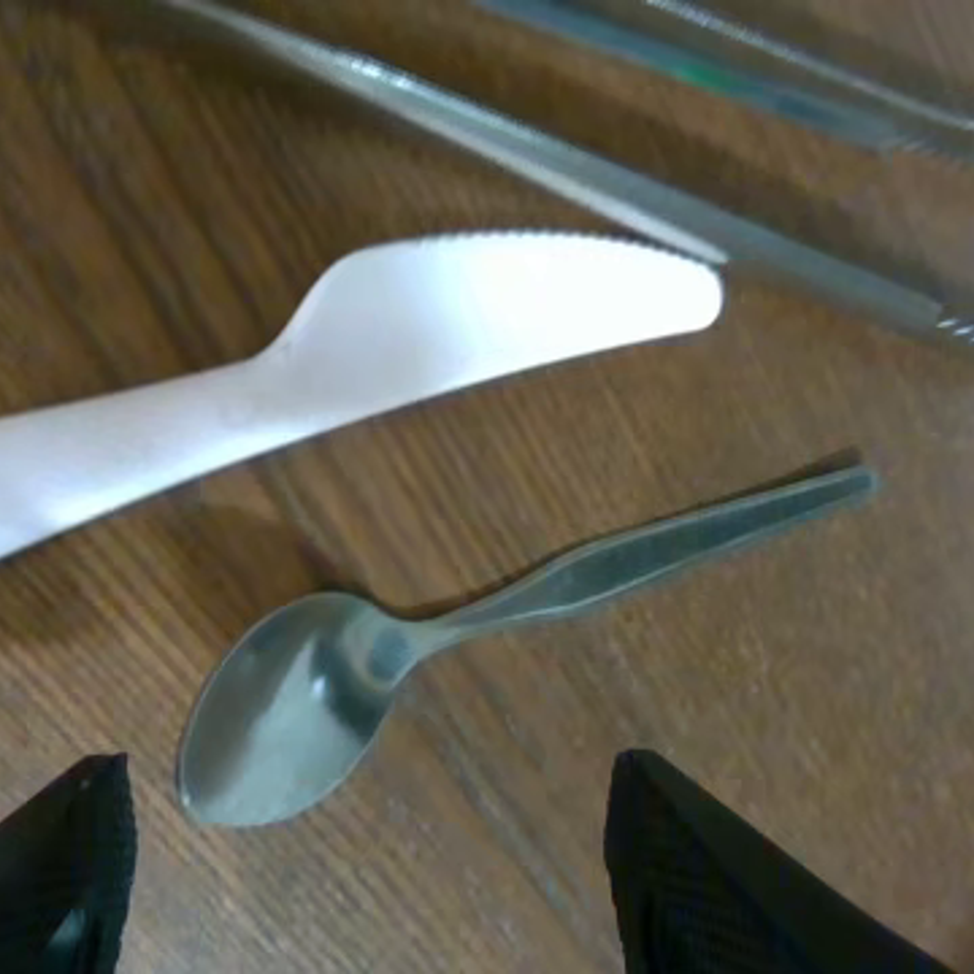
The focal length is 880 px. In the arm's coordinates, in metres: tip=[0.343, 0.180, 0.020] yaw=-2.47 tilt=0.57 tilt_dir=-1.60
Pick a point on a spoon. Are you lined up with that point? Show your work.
Spoon: at (298, 699)
Going straight down, the gripper lands at: (286, 723)
Error right in the image ~ 0.001 m
Error up in the image ~ 0.003 m
Image right, in the arm's axes = (cos(yaw), sin(yaw)) = (cos(-2.47), sin(-2.47)) = (-0.783, -0.622)
Image up, in the arm's axes = (-sin(yaw), cos(yaw)) = (0.622, -0.783)
Move = error right * image right + error up * image up = 0.001 * (-0.783, -0.622) + 0.003 * (0.622, -0.783) = (0.001, -0.003) m
Goal = tip + move = (0.343, 0.180) + (0.001, -0.003) = (0.344, 0.177) m
Distance to move = sqrt(0.001**2 + (-0.003)**2) = 0.003 m
Lined up (within 0.02 m)? 0.003 < 0.02, so yes
